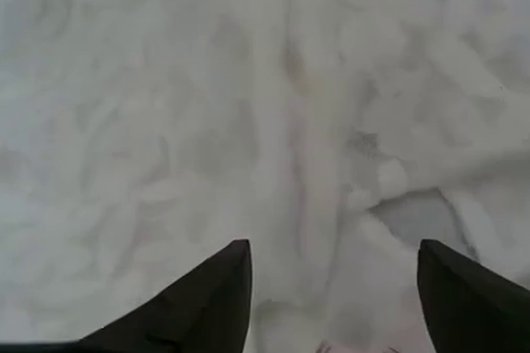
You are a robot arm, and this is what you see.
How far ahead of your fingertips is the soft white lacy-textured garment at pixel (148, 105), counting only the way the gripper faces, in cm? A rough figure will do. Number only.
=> 7
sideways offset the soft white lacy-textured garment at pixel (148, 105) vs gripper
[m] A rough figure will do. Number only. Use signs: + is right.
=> -0.07
